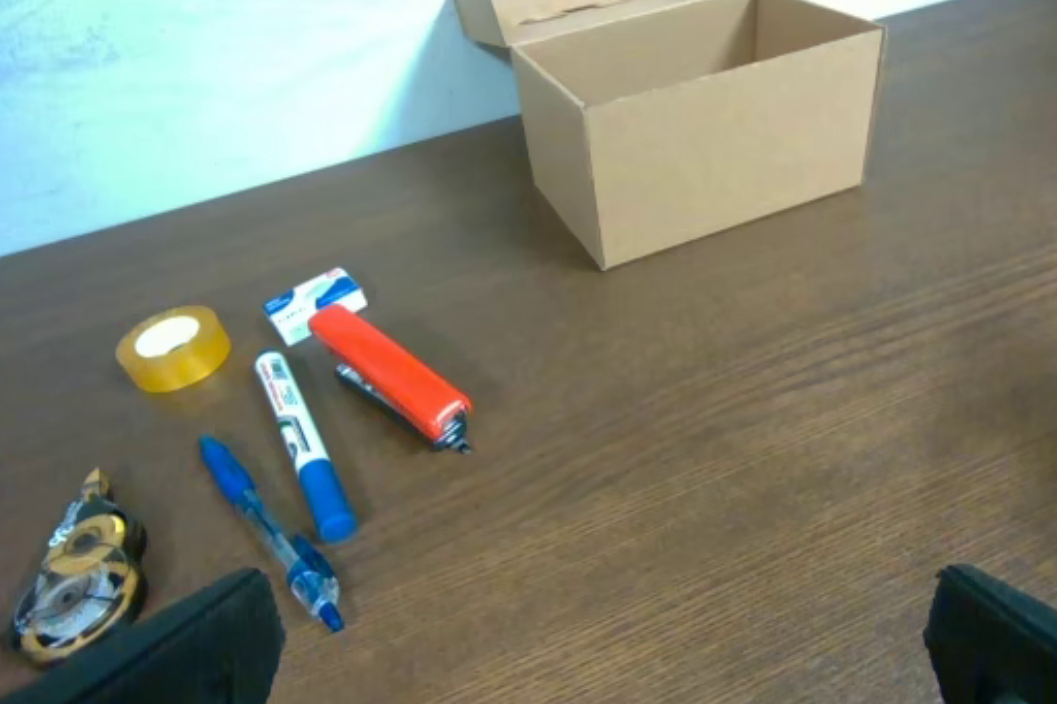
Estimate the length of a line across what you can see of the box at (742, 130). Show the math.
Physical size ≈ 22.0 cm
Edges: (525, 130), (870, 130)
Size in pixels = 870 − 525 = 345 px
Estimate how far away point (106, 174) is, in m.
0.51
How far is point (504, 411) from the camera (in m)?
0.33
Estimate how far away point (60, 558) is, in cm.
27.7
